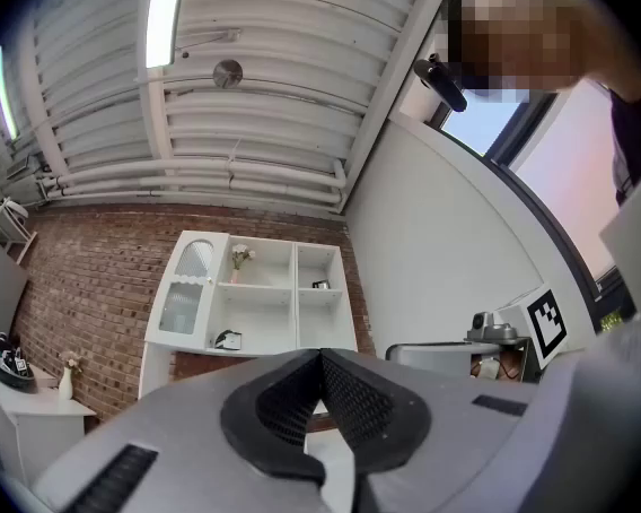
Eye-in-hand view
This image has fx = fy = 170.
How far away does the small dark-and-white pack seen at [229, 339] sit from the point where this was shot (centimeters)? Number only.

64.9

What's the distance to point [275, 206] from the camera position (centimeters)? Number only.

163.3

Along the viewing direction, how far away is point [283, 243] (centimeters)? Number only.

106.5

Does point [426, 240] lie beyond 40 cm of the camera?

yes

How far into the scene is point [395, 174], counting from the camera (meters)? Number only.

1.125

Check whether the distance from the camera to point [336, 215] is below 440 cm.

yes

